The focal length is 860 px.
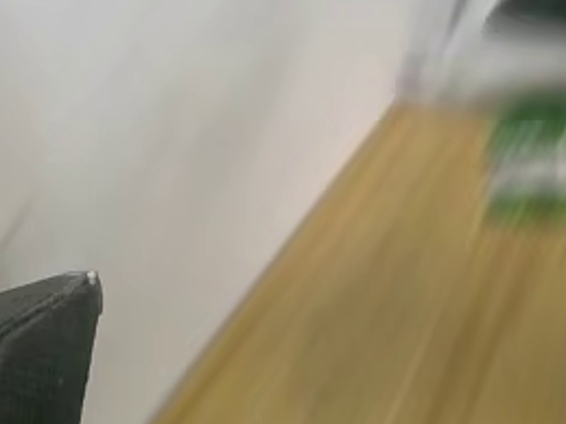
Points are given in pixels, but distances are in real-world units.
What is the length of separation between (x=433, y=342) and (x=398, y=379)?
32 mm

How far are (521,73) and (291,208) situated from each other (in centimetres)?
21.5

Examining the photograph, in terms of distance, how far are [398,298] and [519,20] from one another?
0.686 ft

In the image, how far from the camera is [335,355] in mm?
405

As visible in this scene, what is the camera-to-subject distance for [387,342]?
413 mm

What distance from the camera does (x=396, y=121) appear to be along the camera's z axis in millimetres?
590

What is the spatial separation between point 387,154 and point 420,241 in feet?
0.307

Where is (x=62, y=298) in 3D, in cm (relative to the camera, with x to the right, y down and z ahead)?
(-2.3, 0.9, 9.3)

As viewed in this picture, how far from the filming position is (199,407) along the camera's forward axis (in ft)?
1.229

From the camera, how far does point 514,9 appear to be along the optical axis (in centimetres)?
25.9

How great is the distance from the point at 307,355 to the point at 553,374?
11.6cm

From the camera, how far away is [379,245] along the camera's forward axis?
0.476m

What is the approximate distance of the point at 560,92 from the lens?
0.257 metres

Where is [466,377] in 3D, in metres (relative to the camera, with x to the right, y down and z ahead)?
(0.085, 0.076, 0.397)

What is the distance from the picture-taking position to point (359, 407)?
14.92 inches

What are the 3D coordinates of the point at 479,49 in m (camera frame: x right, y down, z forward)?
(0.059, -0.049, 0.259)

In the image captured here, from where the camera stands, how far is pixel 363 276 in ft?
1.488
